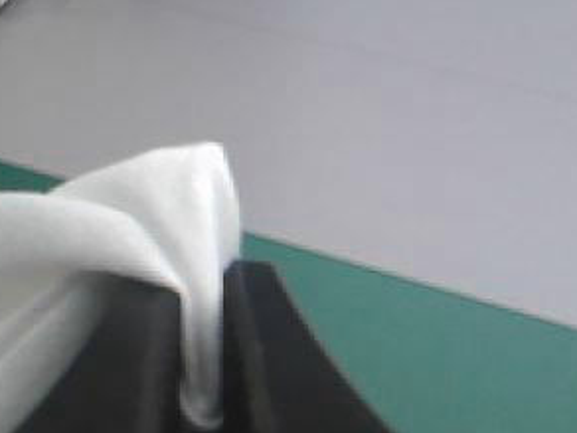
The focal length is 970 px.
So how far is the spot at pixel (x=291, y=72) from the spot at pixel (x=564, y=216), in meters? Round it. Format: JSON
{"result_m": 0.8}

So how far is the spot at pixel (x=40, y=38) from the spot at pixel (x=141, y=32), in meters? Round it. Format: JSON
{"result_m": 0.3}

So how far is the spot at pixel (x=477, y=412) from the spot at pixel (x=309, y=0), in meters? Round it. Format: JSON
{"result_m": 2.2}

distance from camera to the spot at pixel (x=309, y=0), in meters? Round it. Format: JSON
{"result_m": 2.8}

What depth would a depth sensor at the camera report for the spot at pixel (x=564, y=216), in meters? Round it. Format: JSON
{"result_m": 2.3}

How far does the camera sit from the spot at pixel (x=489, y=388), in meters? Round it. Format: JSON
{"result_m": 0.8}

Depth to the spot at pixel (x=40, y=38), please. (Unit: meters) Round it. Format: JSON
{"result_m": 2.5}

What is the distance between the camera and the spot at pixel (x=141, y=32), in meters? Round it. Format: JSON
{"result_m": 2.6}

